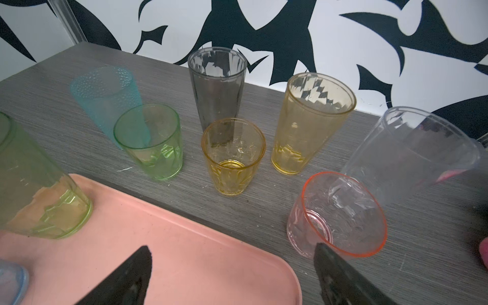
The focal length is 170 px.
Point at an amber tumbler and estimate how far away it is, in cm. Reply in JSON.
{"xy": [319, 103], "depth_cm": 25.5}
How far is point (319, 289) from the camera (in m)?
0.21
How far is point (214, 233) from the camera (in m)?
0.23
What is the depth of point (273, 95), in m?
0.45
